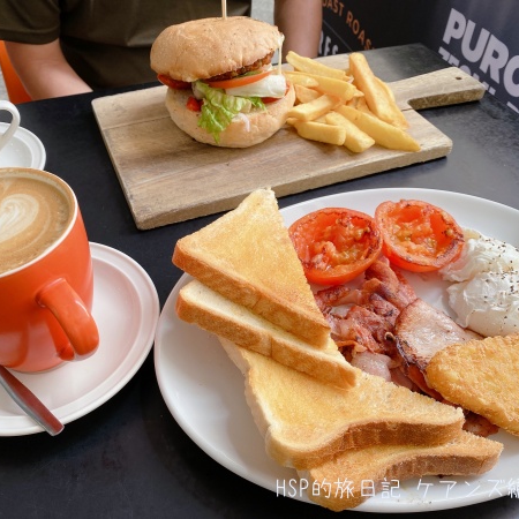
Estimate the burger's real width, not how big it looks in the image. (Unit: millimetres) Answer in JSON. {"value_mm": 112}
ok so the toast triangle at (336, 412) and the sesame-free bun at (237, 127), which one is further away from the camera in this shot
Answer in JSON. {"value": "sesame-free bun"}
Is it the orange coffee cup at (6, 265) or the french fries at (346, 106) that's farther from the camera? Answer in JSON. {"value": "french fries"}
